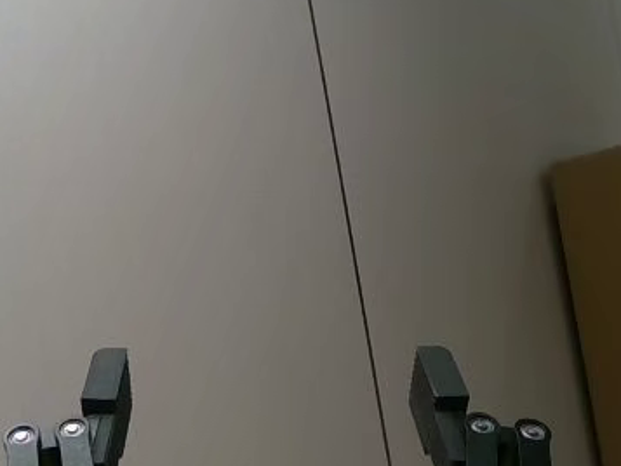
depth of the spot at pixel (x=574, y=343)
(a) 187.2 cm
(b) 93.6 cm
b
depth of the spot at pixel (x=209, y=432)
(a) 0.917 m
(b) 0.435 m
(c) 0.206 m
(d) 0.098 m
b
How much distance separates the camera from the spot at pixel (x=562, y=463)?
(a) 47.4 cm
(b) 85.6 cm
b
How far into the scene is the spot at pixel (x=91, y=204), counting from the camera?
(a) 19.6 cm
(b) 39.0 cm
b
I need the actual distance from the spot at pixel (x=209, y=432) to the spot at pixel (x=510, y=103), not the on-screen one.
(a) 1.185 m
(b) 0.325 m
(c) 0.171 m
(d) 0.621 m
d
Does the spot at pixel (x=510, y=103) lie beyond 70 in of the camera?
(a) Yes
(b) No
b
